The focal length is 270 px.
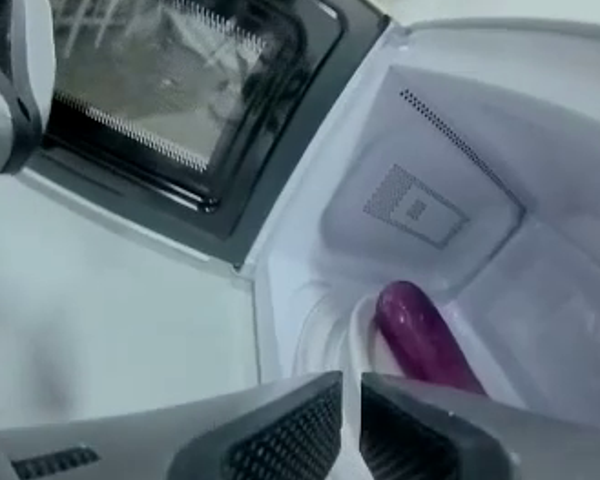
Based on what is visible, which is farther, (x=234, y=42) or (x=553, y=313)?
(x=553, y=313)

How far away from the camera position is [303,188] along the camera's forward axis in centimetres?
21.6

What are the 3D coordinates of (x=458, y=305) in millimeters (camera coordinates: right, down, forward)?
(210, 90, 325)

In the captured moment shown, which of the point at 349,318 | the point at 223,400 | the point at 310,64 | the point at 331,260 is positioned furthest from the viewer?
the point at 331,260

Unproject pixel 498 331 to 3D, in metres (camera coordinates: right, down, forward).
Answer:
(0.237, 0.113, 0.271)

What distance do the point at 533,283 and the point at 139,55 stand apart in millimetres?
442

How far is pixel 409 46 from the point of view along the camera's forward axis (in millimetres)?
142

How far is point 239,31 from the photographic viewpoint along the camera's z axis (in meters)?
0.17

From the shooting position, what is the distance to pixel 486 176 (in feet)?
0.74

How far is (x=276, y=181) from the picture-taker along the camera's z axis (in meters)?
0.22

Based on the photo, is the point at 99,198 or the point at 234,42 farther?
the point at 99,198

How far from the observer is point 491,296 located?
292 millimetres

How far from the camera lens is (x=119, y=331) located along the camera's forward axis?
0.18m

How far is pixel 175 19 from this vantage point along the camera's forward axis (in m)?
0.16

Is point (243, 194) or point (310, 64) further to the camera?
point (243, 194)

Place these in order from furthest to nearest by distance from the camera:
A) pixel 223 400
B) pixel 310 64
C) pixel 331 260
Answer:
pixel 331 260 > pixel 310 64 > pixel 223 400

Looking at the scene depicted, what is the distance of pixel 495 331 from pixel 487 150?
22.4 cm

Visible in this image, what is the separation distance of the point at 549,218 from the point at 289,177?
0.28 m

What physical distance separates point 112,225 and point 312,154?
19.0 cm

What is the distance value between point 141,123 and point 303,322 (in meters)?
0.20

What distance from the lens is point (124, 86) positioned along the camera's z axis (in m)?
0.19

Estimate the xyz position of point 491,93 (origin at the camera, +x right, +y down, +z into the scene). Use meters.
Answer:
(0.071, -0.057, 0.082)

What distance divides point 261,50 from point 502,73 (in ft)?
0.52
